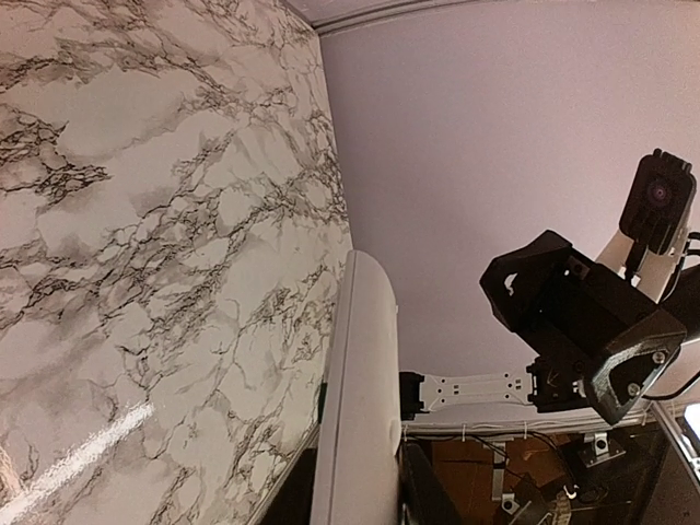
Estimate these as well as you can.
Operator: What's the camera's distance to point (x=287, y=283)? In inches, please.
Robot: 20.0 inches
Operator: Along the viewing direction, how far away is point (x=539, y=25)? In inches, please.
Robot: 23.5 inches
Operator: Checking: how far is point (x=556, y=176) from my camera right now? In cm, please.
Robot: 66.6 centimeters
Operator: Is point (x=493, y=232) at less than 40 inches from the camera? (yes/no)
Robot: yes
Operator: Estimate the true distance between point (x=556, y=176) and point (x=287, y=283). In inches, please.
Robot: 22.4 inches
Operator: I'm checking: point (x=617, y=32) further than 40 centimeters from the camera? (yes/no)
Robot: yes
